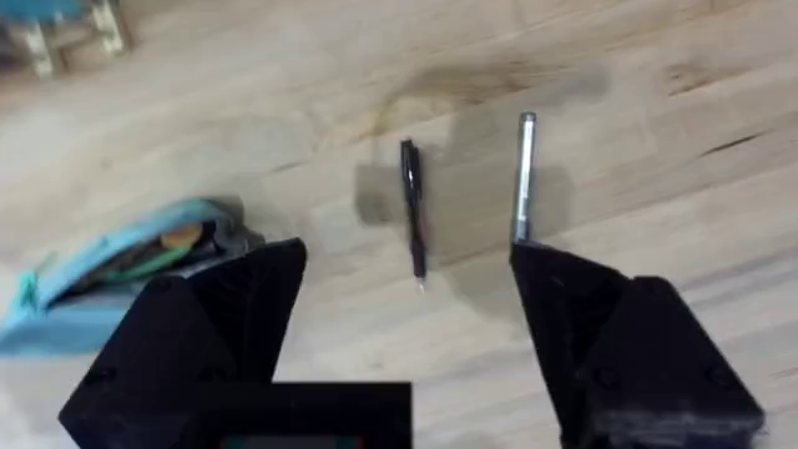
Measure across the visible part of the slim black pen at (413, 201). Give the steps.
Real size: about 13.3 cm
Endpoints: (409, 139), (418, 279)
Size in the image = sqrt((418 - 409)^2 + (279 - 139)^2) = 140 px
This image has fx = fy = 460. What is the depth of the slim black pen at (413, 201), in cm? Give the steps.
Distance = focal length * real size / size in the image = 460 * 13.3 / 140 = 43.7 cm
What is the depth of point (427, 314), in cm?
44.5
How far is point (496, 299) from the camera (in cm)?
44.0
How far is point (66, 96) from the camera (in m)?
0.433
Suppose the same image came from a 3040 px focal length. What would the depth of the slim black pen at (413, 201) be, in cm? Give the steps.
Distance = focal length * real size / size in the image = 3040 * 13.3 / 140 = 288.8 cm
